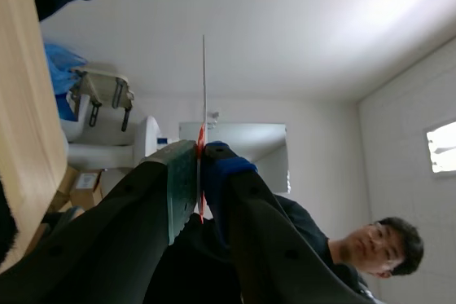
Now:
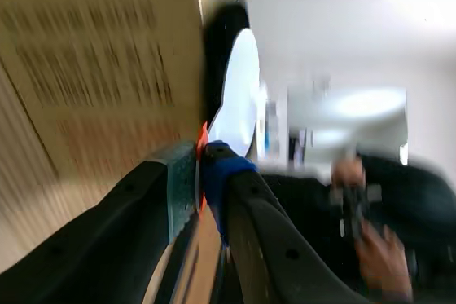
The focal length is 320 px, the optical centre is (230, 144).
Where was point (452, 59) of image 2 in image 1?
[320, 96]
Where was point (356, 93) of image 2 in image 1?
[243, 126]
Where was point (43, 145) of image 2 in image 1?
out of view
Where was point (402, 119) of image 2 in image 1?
[285, 148]
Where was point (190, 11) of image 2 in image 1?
out of view
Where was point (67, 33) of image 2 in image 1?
out of view
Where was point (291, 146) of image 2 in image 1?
hidden
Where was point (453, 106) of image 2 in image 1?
[324, 136]
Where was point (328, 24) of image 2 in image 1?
[212, 63]
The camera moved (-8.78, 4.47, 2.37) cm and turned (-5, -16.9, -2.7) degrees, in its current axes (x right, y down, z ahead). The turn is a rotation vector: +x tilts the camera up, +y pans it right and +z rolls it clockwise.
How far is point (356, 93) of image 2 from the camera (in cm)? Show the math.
Same point in image 1: (243, 126)
Lens distortion: small
Corrected for the turn = (243, 126) rotated by (5, 16.9, 2.7) degrees = (344, 99)
Disparity in x = 344 − 356 = -12 px
Pixels from centre = 344 − 230 = 114 px
Depth = (focal length × move right − pixels from centre × move ahead) ÷ disparity = (320 × (-8.78) − 114 × 2.37) ÷ (-12) = (-2809.6 − 270.18) ÷ (-12) = -3079.78 ÷ (-12) = 256.6 cm
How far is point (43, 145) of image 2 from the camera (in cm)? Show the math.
Same point in image 1: out of view, so can't triangulate
Estimated depth ≈ 18.4 cm
